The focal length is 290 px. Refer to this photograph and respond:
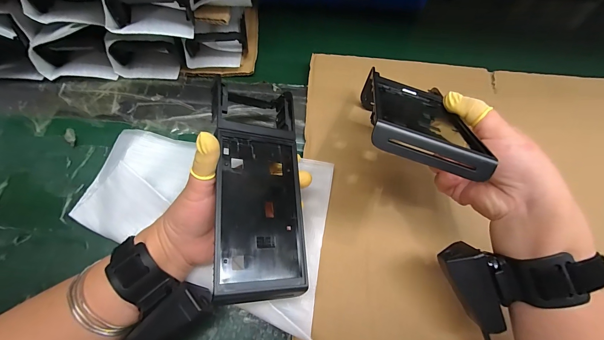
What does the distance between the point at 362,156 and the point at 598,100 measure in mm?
484

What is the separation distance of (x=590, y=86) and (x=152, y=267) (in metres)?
0.72

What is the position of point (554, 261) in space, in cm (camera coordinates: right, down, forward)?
(18.3, 6.6, 21.0)

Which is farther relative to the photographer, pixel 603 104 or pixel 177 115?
pixel 603 104

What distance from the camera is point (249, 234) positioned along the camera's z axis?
237 millimetres

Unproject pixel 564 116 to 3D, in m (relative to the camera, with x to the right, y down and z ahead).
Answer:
(0.498, -0.101, 0.550)

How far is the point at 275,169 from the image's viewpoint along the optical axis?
10.69 inches

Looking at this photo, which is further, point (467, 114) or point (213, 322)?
point (213, 322)

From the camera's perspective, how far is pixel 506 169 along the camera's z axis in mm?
227

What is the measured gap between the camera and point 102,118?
0.37m

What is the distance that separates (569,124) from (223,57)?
2.087 feet

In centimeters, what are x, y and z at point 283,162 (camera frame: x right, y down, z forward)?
(-1.8, -0.7, 27.7)

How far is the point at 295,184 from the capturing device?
271 mm

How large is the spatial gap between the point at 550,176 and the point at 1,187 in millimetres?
548

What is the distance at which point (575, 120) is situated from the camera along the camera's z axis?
54.0 centimetres

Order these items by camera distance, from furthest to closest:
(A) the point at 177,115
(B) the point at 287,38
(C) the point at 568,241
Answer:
(B) the point at 287,38, (A) the point at 177,115, (C) the point at 568,241

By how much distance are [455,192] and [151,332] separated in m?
0.30

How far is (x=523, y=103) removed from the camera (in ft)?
1.90

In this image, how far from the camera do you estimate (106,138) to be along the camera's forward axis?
0.36 meters

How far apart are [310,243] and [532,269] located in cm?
18.7

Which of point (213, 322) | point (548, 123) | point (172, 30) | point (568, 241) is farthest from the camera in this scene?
point (548, 123)

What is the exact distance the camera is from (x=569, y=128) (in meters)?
0.55

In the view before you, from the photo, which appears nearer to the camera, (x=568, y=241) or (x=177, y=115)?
(x=568, y=241)
